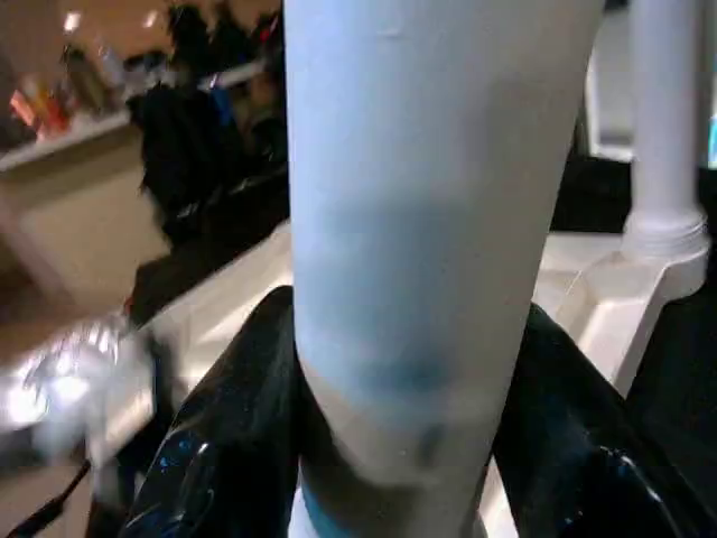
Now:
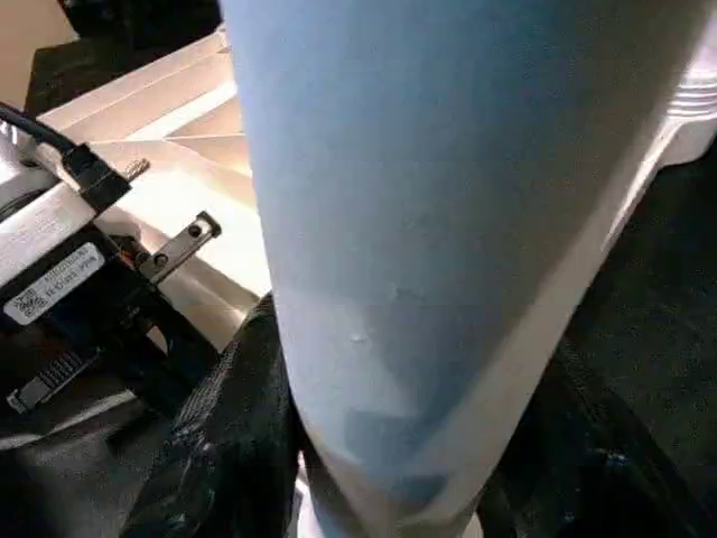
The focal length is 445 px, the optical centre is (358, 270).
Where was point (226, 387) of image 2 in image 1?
on the gripper
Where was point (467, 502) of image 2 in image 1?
on the gripper
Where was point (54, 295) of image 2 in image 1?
hidden
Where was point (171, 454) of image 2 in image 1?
on the gripper
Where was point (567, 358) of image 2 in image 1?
on the gripper
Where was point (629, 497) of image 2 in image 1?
on the gripper
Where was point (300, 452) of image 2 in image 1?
on the gripper
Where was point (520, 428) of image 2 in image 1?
on the gripper
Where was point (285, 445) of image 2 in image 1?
on the gripper
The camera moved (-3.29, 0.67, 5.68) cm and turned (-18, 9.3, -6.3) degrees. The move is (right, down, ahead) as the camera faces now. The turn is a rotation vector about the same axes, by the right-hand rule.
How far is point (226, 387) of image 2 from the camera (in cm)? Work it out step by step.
Same point in image 1: it moves with the camera, so can't triangulate
Depth ≈ 6.9 cm
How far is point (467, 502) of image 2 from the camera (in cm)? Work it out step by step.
Same point in image 1: it moves with the camera, so can't triangulate
Depth ≈ 8.3 cm
